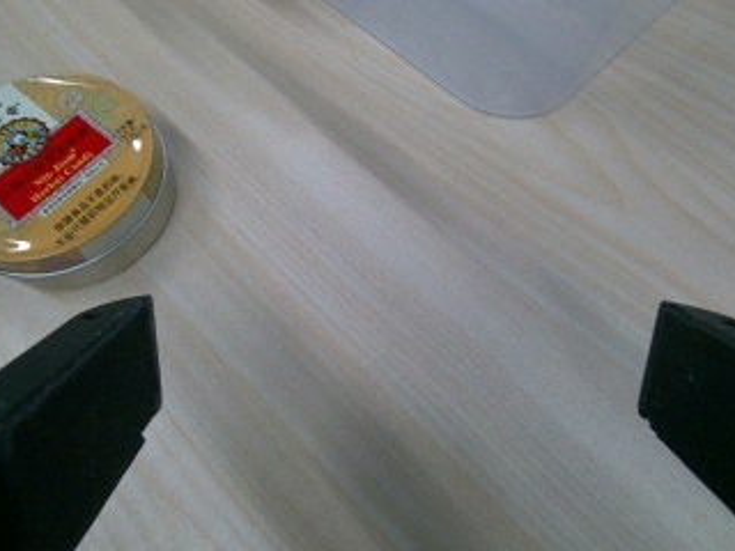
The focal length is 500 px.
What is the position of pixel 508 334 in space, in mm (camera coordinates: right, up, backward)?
(44, -18, -156)

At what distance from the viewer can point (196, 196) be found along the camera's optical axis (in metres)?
0.172

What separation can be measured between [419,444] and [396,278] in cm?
5.1

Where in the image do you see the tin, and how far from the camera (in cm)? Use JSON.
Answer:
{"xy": [47, 173], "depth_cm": 14.6}

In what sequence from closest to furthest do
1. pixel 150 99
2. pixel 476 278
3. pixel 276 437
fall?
pixel 276 437 → pixel 476 278 → pixel 150 99

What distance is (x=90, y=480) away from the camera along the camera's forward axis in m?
0.067

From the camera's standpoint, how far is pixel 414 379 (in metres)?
0.150

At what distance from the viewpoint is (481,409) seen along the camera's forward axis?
0.483 feet

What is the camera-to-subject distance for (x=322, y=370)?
0.150 m

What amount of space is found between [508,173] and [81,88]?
0.482 feet

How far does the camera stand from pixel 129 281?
0.159m

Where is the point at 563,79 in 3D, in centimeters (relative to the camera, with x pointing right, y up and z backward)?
(7.6, 7.6, -19.5)

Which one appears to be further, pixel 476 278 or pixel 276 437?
pixel 476 278

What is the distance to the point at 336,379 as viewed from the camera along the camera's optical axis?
5.88 inches

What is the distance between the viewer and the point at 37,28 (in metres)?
0.200

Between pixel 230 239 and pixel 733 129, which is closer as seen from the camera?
pixel 230 239

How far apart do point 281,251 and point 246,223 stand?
16 millimetres

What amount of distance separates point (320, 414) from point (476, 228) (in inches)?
3.13
